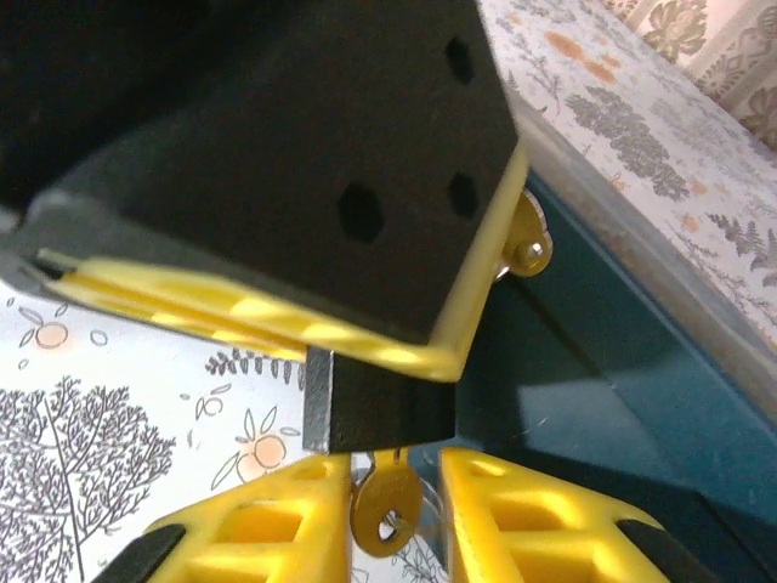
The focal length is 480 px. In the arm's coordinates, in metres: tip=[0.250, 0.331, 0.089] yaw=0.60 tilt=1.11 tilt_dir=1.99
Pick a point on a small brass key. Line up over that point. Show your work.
Small brass key: at (386, 516)
Spot straight below the gripper: (398, 471)
Offset right in the picture: about -0.003 m
Offset up in the picture: about -0.009 m
Picture right, in the arm's axes = (cos(yaw), sin(yaw)) = (cos(0.60), sin(0.60)) = (0.825, 0.565)
Picture up, in the arm's axes = (-sin(yaw), cos(yaw)) = (-0.565, 0.825)
Move = offset right * picture right + offset up * picture up = -0.003 * (0.825, 0.565) + (-0.009) * (-0.565, 0.825) = (0.003, -0.009) m
Target = tip + move = (0.250, 0.331) + (0.003, -0.009) = (0.253, 0.322) m
Length of the move = sqrt(0.003^2 + (-0.009)^2) = 0.009 m
Lined up to begin with (within 0.02 m)? 0.009 < 0.02, so yes
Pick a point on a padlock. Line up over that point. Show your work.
Padlock: at (376, 407)
Spot straight below the gripper: (398, 471)
Offset right in the picture: about -0.011 m
Offset up in the picture: about 0.004 m
Picture right, in the arm's axes = (cos(yaw), sin(yaw)) = (cos(0.60), sin(0.60)) = (0.825, 0.565)
Picture up, in the arm's axes = (-sin(yaw), cos(yaw)) = (-0.565, 0.825)
Move = offset right * picture right + offset up * picture up = -0.011 * (0.825, 0.565) + 0.004 * (-0.565, 0.825) = (-0.011, -0.003) m
Target = tip + move = (0.250, 0.331) + (-0.011, -0.003) = (0.239, 0.328) m
Length of the move = sqrt((-0.011)^2 + (-0.003)^2) = 0.011 m
Lined up to begin with (within 0.02 m)? 0.011 < 0.02, so yes
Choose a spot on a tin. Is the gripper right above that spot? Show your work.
Tin: at (607, 401)
Spot straight below the gripper: (398, 471)
Offset right in the picture: about 0.030 m
Offset up in the picture: about 0.007 m
Picture right, in the arm's axes = (cos(yaw), sin(yaw)) = (cos(0.60), sin(0.60)) = (0.825, 0.565)
Picture up, in the arm's axes = (-sin(yaw), cos(yaw)) = (-0.565, 0.825)
Move = offset right * picture right + offset up * picture up = 0.030 * (0.825, 0.565) + 0.007 * (-0.565, 0.825) = (0.021, 0.023) m
Target = tip + move = (0.250, 0.331) + (0.021, 0.023) = (0.271, 0.354) m
Length of the move = sqrt(0.021^2 + 0.023^2) = 0.031 m
Lined up (within 0.02 m)? 0.031 >= 0.02, so no
